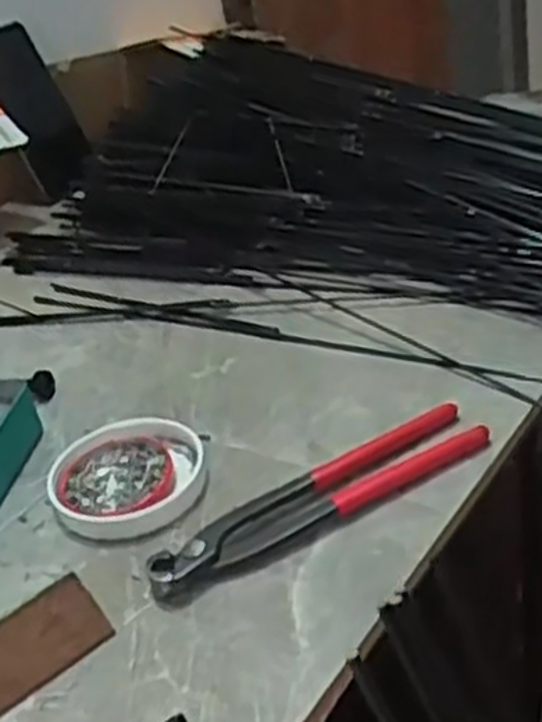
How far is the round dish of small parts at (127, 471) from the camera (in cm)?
55.5
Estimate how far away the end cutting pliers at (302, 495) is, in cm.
50.9
